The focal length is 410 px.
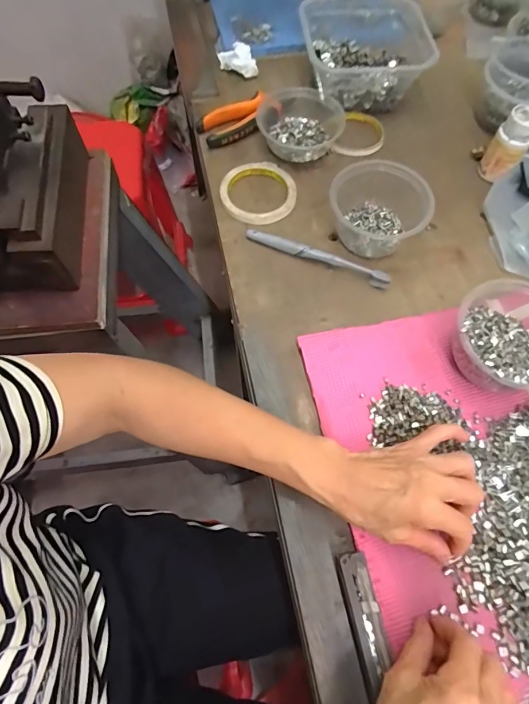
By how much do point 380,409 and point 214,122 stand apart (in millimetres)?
456

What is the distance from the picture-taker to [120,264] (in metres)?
0.854

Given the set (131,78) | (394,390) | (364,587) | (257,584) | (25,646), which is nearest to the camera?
(25,646)

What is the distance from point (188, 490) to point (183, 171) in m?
1.066

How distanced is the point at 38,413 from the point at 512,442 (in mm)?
408

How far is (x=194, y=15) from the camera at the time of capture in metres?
0.709

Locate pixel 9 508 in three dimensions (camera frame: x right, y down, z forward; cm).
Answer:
(-17.5, 10.9, 28.2)

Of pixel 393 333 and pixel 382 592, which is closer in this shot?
pixel 382 592

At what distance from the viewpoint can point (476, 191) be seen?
552mm

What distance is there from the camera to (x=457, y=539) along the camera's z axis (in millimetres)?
323

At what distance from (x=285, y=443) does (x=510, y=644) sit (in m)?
0.244

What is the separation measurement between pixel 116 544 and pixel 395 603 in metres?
0.297

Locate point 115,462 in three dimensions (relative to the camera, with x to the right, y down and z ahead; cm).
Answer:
(-33.2, 25.0, 91.5)

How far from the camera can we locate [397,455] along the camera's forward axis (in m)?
0.340

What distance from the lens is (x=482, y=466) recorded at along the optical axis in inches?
14.88

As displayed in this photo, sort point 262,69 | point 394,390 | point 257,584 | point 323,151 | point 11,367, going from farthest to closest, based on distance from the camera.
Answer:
1. point 262,69
2. point 323,151
3. point 257,584
4. point 394,390
5. point 11,367

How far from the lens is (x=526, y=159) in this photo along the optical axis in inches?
21.70

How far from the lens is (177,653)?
0.450 meters

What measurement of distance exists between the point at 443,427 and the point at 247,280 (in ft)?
0.879

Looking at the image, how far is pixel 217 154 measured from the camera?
0.571 meters

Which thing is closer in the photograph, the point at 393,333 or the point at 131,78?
the point at 393,333

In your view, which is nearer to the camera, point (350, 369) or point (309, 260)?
point (350, 369)

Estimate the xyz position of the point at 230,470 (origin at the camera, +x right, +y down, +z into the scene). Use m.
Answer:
(-0.086, 0.308, 1.046)
